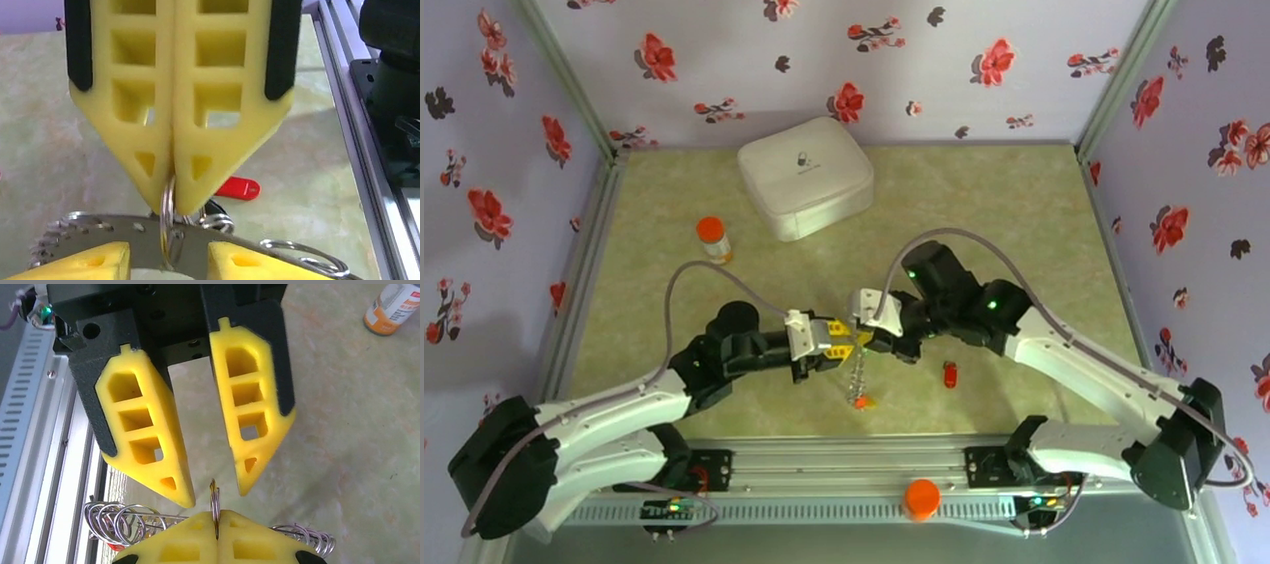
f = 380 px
- tool tip to the small red key @ (241, 188) along axis: 19.7 centimetres.
- the small red key @ (241, 188) lateral position vs fingertips: 6.4 centimetres to the right.
